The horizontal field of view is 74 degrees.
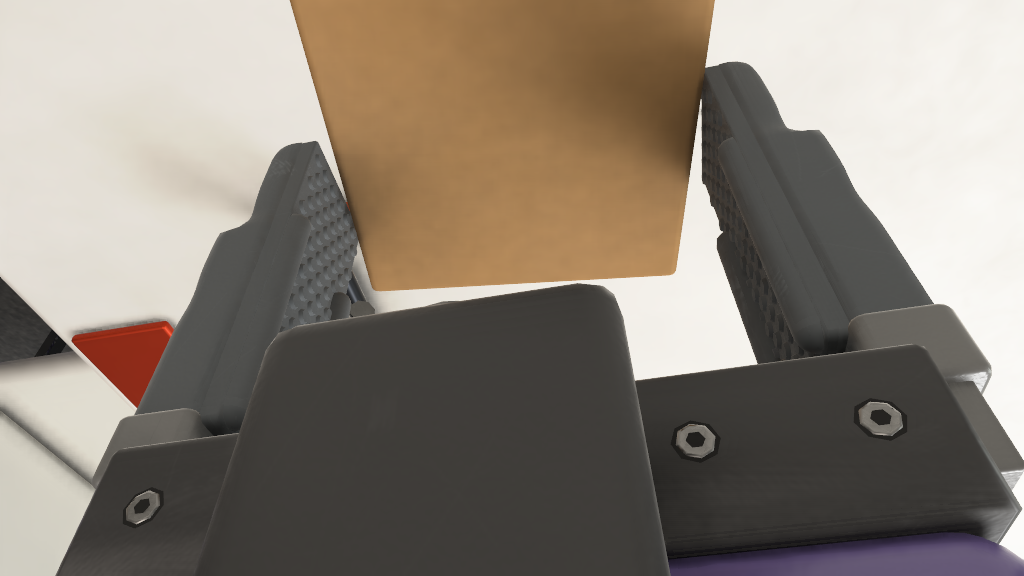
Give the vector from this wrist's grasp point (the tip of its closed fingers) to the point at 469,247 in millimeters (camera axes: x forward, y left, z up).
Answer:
(12, 11, -20)

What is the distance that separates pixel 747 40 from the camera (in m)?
0.368

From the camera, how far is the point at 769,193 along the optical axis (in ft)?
0.355

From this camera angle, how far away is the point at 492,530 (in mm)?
42

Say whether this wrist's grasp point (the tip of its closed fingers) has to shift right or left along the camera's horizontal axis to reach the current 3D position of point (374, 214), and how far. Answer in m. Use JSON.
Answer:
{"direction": "left", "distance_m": 0.033}

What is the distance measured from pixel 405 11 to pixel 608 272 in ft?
0.265

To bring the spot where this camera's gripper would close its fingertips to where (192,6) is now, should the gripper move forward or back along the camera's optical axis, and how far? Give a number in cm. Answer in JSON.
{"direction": "forward", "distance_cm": 19.6}

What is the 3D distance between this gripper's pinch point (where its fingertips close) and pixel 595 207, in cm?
2.2

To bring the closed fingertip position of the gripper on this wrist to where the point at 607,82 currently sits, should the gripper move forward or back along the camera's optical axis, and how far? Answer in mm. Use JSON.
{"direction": "back", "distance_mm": 18}

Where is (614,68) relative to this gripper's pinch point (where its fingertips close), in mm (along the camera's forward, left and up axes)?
(-20, -20, 14)

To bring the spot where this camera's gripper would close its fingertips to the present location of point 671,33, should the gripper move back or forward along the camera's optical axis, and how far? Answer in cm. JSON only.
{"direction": "back", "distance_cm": 2.5}

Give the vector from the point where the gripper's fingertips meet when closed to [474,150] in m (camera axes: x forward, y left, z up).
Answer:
(-0.007, 0.009, 0.000)

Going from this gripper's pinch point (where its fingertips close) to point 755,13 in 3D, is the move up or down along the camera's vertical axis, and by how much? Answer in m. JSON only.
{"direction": "up", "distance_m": 0.115}

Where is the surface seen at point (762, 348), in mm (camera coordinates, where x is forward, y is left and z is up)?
(115, -43, -10)

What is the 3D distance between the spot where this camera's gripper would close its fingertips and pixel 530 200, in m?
0.010

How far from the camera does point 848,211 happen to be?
101 millimetres

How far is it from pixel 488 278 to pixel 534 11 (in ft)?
0.228

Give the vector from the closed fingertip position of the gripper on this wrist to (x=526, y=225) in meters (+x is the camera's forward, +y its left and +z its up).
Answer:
(0.007, -0.003, -0.015)

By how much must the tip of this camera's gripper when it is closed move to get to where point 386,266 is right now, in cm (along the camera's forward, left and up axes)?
(1.6, 3.2, -2.4)

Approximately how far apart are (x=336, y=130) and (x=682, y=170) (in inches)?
3.02
